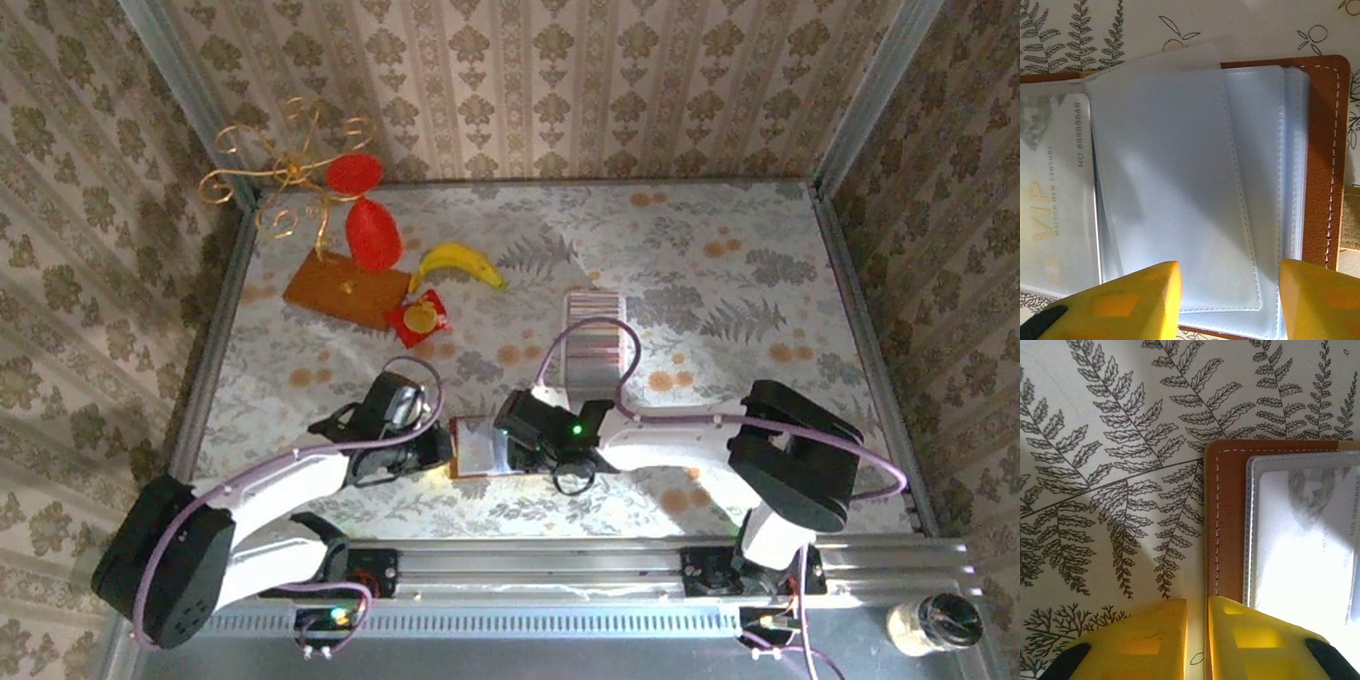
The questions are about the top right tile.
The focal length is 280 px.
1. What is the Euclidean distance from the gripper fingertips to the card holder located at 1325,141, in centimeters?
Approx. 5.4 cm
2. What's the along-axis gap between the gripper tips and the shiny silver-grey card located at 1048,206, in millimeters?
Approx. 31 mm
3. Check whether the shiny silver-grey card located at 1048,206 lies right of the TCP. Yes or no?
No
